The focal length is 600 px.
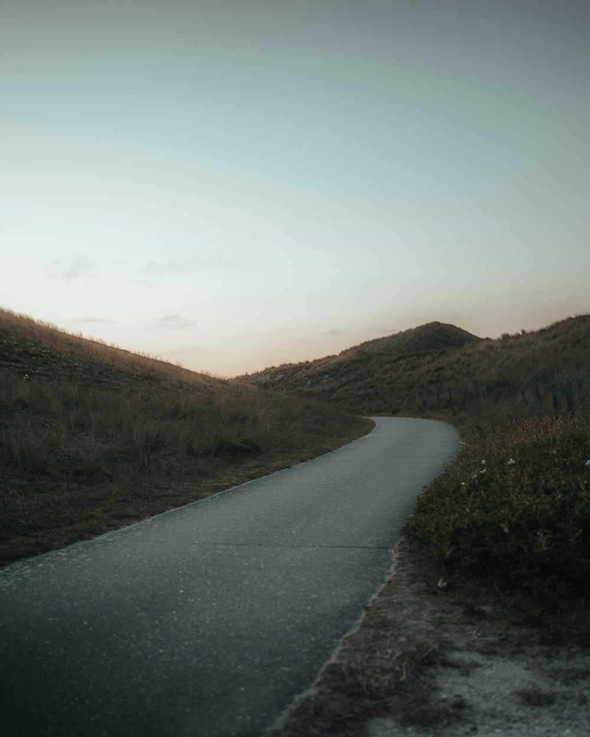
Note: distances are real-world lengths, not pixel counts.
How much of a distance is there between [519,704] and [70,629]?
8.97 ft

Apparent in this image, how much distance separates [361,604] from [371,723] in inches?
59.6

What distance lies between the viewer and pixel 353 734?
2.70m

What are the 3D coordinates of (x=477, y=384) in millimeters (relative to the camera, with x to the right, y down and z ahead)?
(10894, 971, 36000)

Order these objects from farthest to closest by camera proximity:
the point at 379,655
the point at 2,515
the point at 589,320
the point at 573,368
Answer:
the point at 589,320 → the point at 573,368 → the point at 2,515 → the point at 379,655

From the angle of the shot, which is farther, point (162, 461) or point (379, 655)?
point (162, 461)

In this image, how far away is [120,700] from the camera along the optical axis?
3.04 meters

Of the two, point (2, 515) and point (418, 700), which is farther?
point (2, 515)

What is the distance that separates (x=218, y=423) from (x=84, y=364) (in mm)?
11683

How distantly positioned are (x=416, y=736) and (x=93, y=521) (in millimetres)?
5410

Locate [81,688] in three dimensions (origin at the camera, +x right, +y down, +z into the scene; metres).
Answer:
(-1.12, 1.68, 3.15)

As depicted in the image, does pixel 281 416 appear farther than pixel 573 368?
No

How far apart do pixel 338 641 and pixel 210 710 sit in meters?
1.00

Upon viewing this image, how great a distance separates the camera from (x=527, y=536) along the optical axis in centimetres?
470

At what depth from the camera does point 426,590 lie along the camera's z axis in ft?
14.8

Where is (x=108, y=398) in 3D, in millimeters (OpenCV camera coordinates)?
(-4960, 807, 15977)

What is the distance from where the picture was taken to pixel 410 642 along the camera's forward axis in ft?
11.9

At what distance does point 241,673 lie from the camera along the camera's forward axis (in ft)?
10.8

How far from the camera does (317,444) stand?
17094 millimetres

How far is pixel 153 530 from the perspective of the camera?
269 inches

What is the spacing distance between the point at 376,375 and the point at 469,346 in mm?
10141

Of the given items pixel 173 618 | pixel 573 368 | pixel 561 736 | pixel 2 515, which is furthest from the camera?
pixel 573 368

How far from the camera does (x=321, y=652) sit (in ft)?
11.5
